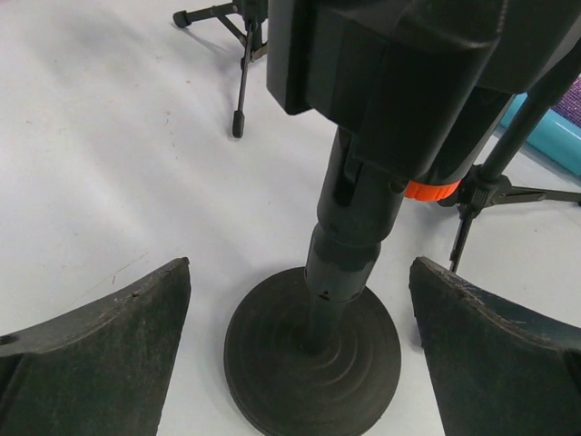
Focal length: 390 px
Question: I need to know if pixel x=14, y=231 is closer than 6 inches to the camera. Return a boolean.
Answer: false

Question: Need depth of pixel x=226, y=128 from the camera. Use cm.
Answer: 35.6 centimetres

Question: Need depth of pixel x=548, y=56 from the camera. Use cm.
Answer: 9.0 centimetres

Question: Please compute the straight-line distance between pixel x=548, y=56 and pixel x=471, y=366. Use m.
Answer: 0.077 metres

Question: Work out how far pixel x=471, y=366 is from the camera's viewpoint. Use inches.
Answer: 3.7 inches

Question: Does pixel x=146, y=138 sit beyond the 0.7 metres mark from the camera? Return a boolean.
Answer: false

